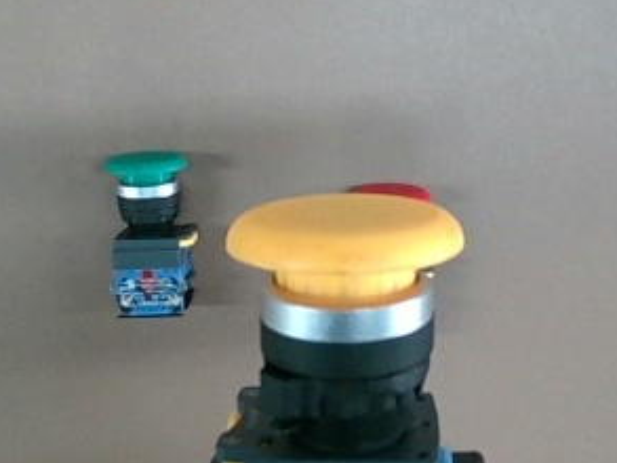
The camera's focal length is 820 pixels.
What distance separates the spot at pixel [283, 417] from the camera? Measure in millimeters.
141 millimeters
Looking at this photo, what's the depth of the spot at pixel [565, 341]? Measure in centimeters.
43 centimeters
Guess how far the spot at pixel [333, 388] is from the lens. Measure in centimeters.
14 centimeters
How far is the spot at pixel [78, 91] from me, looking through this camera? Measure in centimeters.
41 centimeters
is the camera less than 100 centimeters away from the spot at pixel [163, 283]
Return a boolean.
true
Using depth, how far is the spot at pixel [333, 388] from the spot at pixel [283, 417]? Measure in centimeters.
1 centimeter
